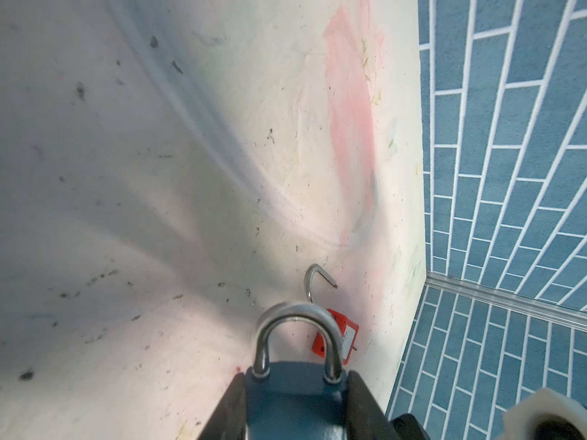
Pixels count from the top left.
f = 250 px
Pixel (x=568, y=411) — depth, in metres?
0.101 metres

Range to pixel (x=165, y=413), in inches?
4.3 inches

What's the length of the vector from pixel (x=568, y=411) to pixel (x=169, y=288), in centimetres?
18.1 centimetres

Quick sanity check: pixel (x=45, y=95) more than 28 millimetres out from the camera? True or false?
true

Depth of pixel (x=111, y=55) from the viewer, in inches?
3.2 inches

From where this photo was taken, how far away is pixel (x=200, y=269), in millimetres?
114 millimetres

